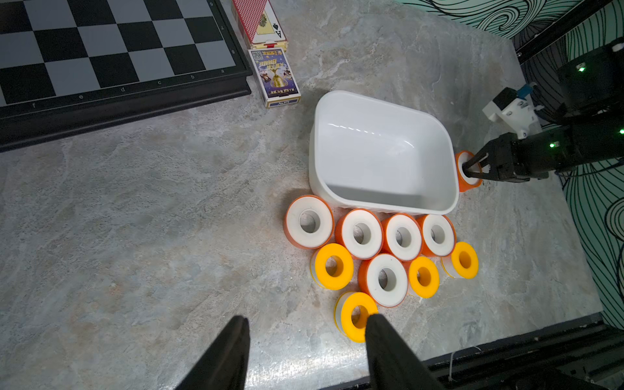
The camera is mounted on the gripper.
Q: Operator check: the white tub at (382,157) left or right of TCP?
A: right
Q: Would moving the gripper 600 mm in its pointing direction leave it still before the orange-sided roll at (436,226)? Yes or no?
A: no
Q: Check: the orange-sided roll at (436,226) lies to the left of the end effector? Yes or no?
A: no
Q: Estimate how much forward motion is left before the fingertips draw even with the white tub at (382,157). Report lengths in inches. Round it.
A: 13 in
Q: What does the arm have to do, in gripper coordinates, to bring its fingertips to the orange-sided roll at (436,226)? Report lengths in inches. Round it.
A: right 9 in, down 5 in, forward 10 in
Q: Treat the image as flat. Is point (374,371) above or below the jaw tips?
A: below
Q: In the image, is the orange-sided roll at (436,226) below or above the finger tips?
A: above
